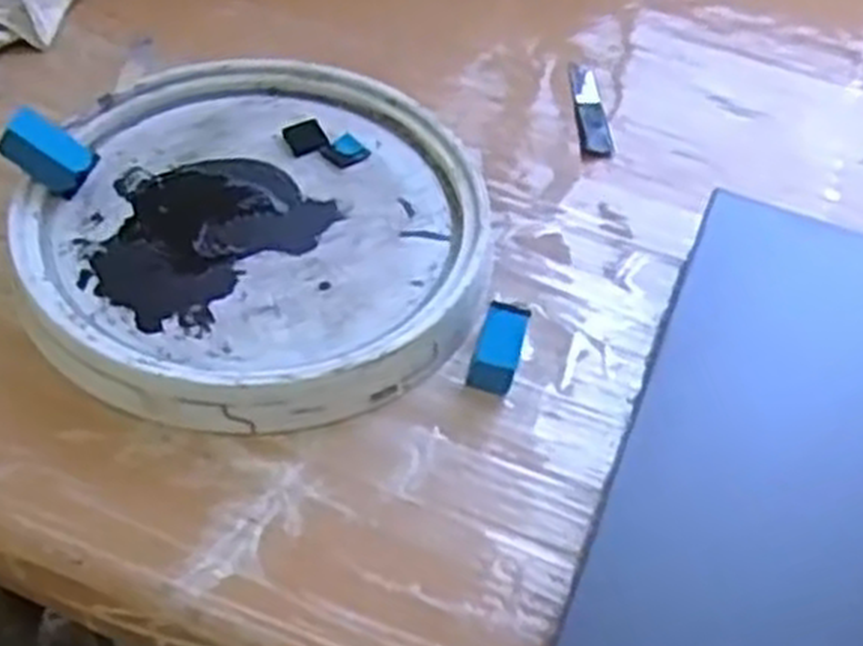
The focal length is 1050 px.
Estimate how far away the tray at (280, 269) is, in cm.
65.9
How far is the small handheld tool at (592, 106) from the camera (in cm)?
78.6
